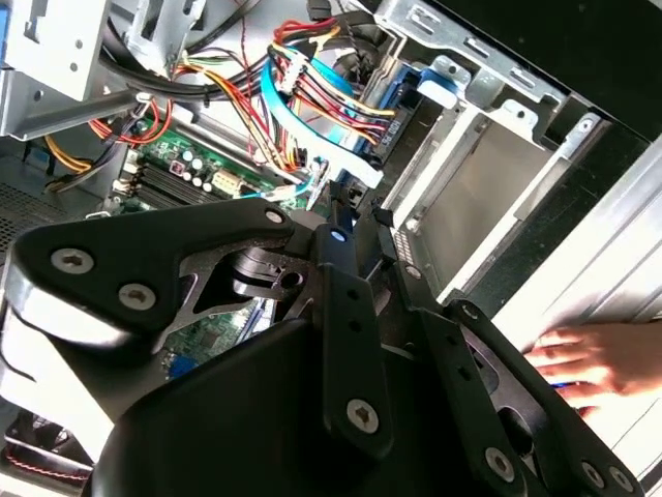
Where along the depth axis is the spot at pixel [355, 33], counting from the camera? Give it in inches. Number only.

10.0

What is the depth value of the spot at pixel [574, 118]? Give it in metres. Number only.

0.168

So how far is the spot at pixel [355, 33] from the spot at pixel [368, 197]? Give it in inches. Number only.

4.6

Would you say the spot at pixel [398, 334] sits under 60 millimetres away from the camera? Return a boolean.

false

